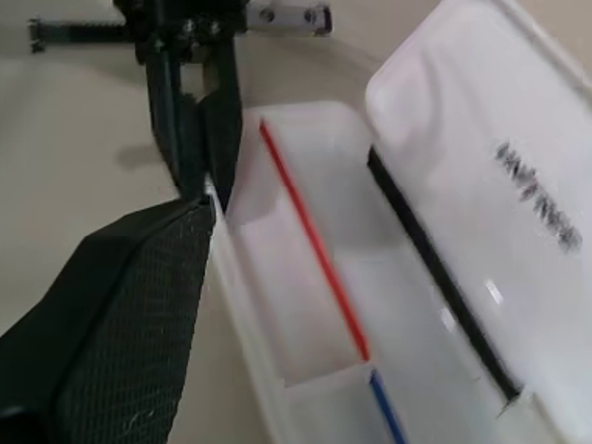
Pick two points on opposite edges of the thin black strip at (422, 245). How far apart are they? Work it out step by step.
Physical span ~ 13.0 cm
Endpoints: (368, 155), (515, 400)
Span in the image = sqrt((515 - 368)**2 + (400 - 155)**2) = 286 px
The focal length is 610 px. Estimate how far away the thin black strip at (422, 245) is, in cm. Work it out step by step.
Depth = focal length * physical span / span in the image = 610 * 13.0 / 286 = 27.7 cm
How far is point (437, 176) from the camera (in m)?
0.269
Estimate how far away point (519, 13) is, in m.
0.253
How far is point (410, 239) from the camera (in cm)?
27.8
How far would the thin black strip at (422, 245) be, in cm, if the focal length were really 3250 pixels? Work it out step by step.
Depth = focal length * physical span / span in the image = 3250 * 13.0 / 286 = 147.7 cm
